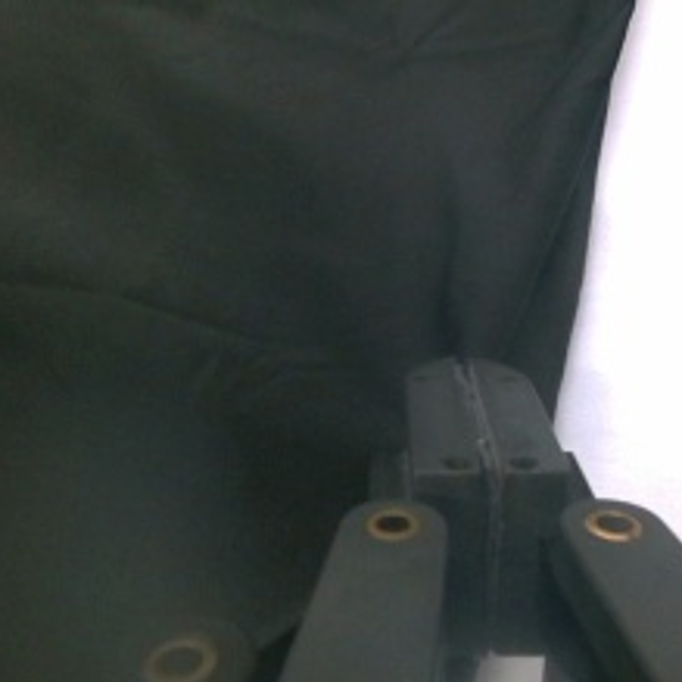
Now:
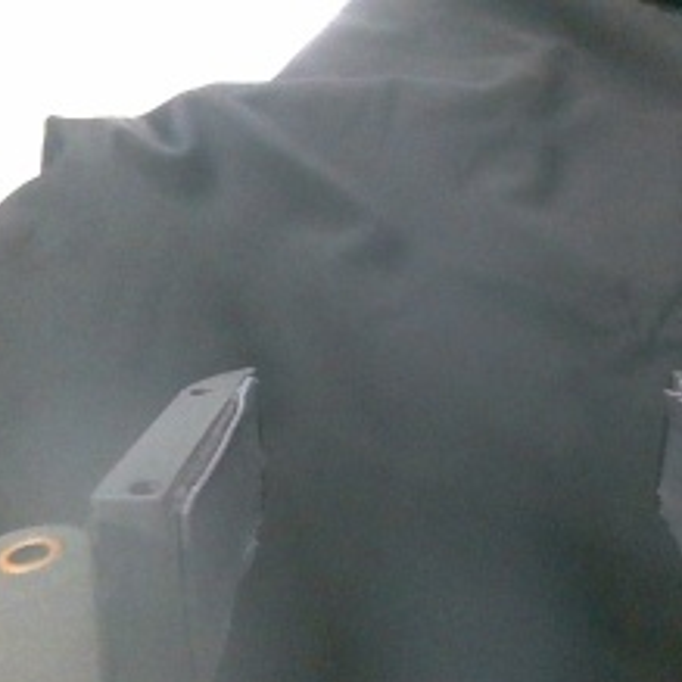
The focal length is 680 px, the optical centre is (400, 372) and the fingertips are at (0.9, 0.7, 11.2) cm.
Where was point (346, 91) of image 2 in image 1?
out of view
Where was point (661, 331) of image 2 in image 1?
[418, 48]
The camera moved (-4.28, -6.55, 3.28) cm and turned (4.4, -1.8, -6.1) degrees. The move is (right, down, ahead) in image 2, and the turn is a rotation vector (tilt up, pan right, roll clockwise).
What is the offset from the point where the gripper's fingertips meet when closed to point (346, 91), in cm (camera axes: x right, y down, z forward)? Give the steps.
Match in image 1: out of view, so can't triangulate
Depth by eye ≈ 22.0 cm
Right of the camera = (x − centre x) × depth / focal length = (346 − 400) × 22.0 / 680 = -1.7 cm
Down from the camera = (y − centre y) × depth / focal length = (91 − 372) × 22.0 / 680 = -9.1 cm
Offset = (right, down, depth) − fingertips = (-1.7, -9.1, 22.0) − (0.9, 0.7, 11.2) = (-2.6, -9.8, 10.8) cm
Between the fingers? no
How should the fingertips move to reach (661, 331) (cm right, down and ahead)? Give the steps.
Match in image 1: (418, 48)
Lens distortion: small
With the camera's turn undone = (418, 48) rotated by (-4.4, 1.8, 6.1) degrees = (469, 114)
Parallax in y = 114 − 331 = -217 px
Pixels from centre = 114 − 372 = -258 px
Depth = (focal length × move down − pixels from centre × move ahead) / parallax = (680 × (-6.55) − (-258) × 3.28) / (-217) = (-4454 − (-846.24)) / (-217) = -3607.76 / (-217) = 16.6 cm
Right of the camera = (x − centre x) × depth / focal length = (661 − 400) × 16.6 / 680 = 6.4 cm
Down from the camera = (y − centre y) × depth / focal length = (331 − 372) × 16.6 / 680 = -1.0 cm
Offset = (right, down, depth) − fingertips = (6.4, -1.0, 16.6) − (0.9, 0.7, 11.2) = (5.5, -1.7, 5.4) cm
Between the fingers? no
